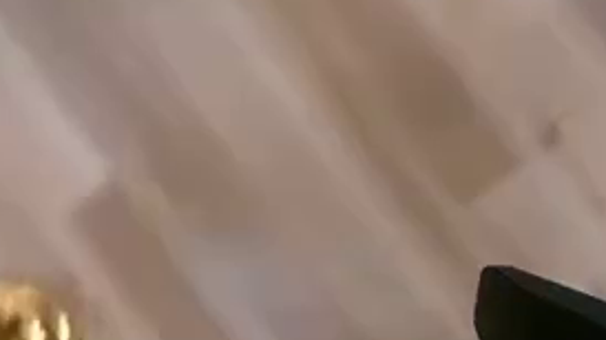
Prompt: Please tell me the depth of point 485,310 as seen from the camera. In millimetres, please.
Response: 112mm

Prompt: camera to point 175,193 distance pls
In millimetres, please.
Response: 358mm

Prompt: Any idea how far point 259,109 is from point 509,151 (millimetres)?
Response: 122mm

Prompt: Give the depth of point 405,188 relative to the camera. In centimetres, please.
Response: 37cm

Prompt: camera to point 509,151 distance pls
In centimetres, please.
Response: 37cm

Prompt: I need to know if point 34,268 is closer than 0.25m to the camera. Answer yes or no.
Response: No

